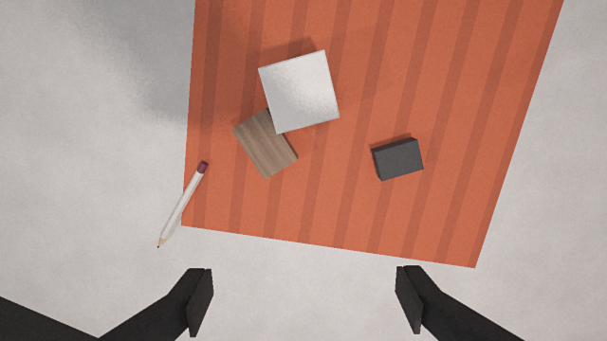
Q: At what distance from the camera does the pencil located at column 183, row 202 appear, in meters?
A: approx. 0.324 m
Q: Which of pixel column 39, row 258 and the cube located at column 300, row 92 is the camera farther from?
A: pixel column 39, row 258
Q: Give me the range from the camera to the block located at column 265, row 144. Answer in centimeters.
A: approx. 29.3 cm
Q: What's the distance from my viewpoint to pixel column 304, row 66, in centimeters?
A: approx. 24.5 cm
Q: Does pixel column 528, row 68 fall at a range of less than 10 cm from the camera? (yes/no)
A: no
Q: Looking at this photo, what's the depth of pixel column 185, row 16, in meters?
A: approx. 0.287 m
